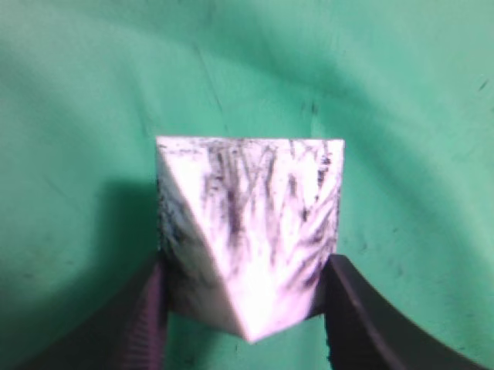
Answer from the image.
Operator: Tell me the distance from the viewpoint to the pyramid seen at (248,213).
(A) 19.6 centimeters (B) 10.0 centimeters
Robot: (B) 10.0 centimeters
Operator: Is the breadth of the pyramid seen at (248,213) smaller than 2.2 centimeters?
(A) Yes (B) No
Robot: (B) No
